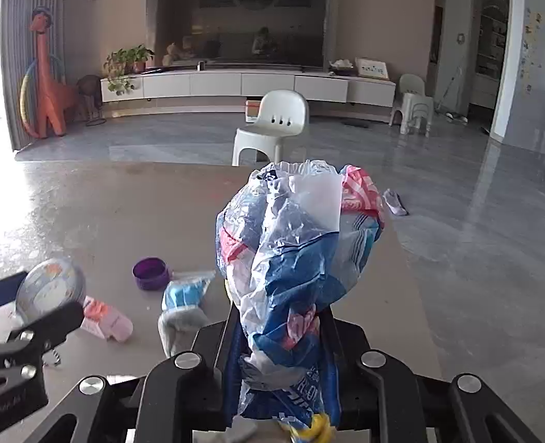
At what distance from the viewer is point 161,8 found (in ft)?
7.230

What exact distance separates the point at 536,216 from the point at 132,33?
11.383 ft

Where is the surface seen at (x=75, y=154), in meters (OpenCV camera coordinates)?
(-1.470, -0.494, 1.992)

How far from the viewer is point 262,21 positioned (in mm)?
2319

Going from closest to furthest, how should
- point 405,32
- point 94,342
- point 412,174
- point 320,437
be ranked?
point 320,437 → point 94,342 → point 412,174 → point 405,32

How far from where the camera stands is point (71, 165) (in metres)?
0.709

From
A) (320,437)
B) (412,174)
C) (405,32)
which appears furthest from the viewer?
(405,32)

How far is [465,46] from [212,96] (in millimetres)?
3445

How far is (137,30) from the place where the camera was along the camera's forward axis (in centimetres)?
231.4

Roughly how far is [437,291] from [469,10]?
424.2 centimetres

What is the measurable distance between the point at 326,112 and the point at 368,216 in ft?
9.346

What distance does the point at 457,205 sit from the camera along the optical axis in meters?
1.486

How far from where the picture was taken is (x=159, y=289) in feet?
1.212

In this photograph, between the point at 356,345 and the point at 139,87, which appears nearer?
the point at 356,345

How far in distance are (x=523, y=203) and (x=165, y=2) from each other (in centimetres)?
319.3

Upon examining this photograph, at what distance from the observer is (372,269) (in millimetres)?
418

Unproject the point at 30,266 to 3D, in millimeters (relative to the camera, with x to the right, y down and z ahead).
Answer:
(-370, 67, 376)

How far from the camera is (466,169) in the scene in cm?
197.5

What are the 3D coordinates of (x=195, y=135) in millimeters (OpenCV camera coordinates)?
(-567, -629, 2231)

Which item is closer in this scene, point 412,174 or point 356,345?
point 356,345

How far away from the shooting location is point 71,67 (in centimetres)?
242.4

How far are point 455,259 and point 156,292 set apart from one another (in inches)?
44.49

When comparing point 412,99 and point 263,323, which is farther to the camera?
point 412,99
